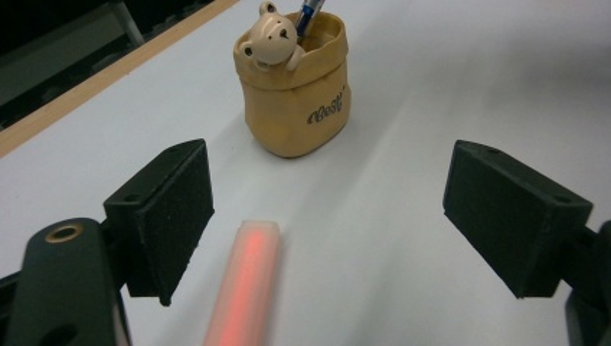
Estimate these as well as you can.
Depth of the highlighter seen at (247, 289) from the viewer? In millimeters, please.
164 mm
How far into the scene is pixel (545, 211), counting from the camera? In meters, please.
0.07 m
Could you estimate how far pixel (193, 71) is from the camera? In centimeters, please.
36 cm
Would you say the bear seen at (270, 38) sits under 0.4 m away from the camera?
yes
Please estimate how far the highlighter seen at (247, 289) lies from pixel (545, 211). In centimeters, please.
14 cm
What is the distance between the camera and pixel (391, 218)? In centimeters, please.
20 cm
